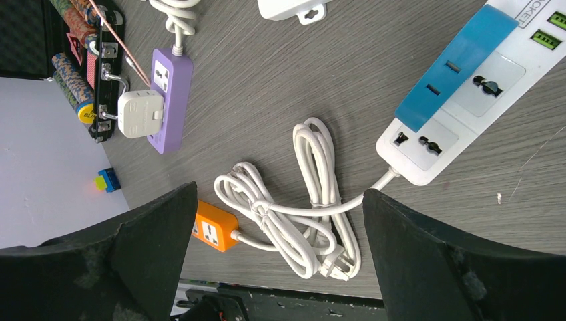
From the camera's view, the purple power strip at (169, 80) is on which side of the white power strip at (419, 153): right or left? left
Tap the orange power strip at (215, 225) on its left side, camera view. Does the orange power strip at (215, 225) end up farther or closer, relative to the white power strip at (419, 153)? closer
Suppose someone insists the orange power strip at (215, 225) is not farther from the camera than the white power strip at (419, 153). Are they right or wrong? wrong
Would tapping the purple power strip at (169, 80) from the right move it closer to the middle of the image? no
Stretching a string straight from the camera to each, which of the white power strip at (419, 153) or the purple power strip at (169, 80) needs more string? the purple power strip
